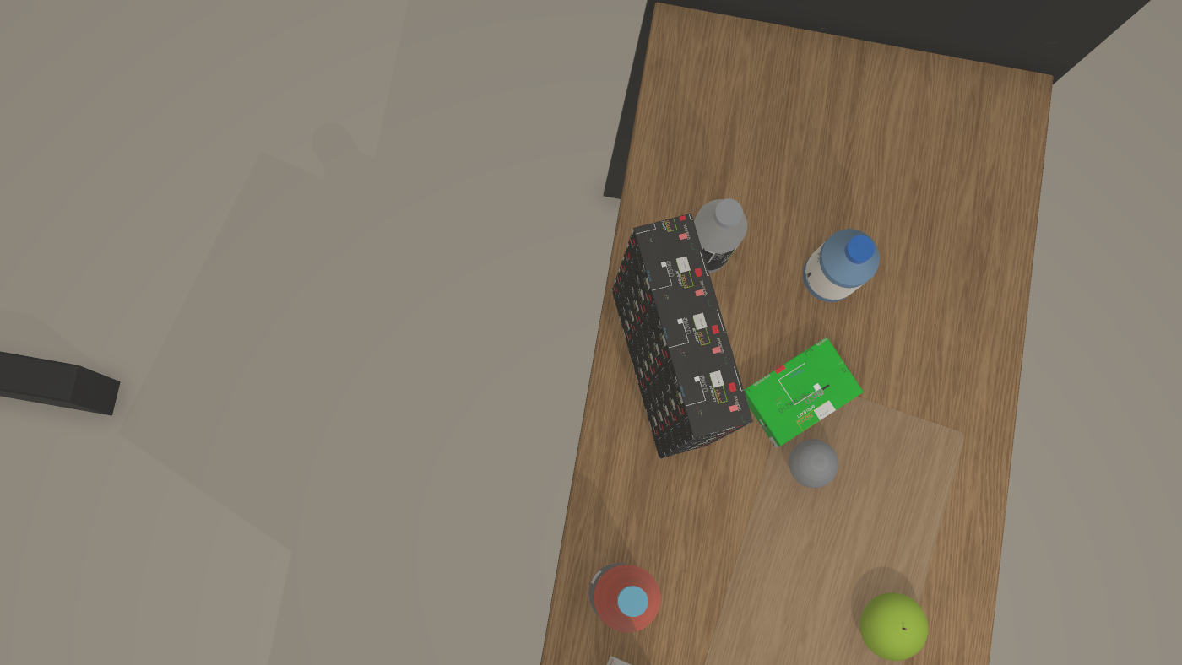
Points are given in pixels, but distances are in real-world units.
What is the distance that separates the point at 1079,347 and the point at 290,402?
5.048ft

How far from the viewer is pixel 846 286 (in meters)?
1.393

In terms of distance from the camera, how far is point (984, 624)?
1426 mm

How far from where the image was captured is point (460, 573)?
2.267m

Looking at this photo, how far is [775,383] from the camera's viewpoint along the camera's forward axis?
142.7 cm

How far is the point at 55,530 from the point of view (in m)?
2.241

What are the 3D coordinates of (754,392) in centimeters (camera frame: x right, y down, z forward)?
(19.1, 7.1, 142.4)

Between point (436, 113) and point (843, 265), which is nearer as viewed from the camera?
point (843, 265)

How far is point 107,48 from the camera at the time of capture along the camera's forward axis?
2401 millimetres

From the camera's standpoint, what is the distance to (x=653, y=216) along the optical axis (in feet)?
4.882

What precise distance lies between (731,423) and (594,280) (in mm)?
1246

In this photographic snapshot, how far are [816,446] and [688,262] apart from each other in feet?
1.124

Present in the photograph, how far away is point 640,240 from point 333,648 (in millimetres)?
1354

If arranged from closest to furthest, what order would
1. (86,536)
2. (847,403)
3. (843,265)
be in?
(843,265)
(847,403)
(86,536)

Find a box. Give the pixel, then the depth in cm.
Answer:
(678, 338), 116.0 cm

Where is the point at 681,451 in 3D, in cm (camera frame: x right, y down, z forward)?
(10.5, 13.8, 141.0)

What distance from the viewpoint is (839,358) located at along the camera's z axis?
1.437m

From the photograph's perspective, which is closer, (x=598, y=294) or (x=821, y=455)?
(x=821, y=455)
